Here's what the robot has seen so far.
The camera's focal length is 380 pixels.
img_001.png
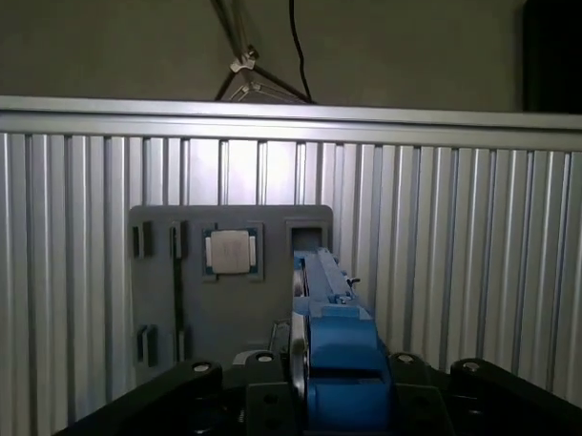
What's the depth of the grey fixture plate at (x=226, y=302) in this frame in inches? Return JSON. {"result_in": 15.2}
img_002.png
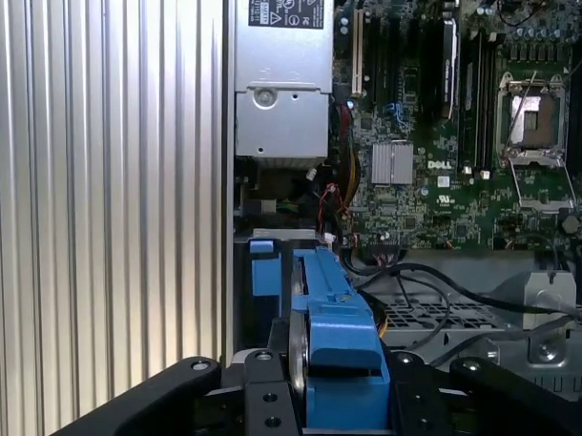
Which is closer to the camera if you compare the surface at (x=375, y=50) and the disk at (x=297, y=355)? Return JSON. {"result": "disk at (x=297, y=355)"}
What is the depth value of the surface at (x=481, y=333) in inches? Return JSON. {"result_in": 13.1}
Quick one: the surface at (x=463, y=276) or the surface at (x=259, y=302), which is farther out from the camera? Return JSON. {"result": "surface at (x=463, y=276)"}
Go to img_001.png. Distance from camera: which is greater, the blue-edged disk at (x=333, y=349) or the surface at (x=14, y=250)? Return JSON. {"result": "surface at (x=14, y=250)"}
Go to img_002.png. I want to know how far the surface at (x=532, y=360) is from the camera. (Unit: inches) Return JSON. {"result_in": 13.1}
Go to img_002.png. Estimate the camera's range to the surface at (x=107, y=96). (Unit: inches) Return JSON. {"result_in": 16.0}
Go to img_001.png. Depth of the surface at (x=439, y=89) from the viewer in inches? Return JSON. {"result_in": 44.5}
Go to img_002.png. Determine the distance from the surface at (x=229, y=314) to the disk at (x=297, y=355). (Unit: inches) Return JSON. {"result_in": 6.1}
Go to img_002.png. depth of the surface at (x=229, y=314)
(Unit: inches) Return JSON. {"result_in": 10.3}
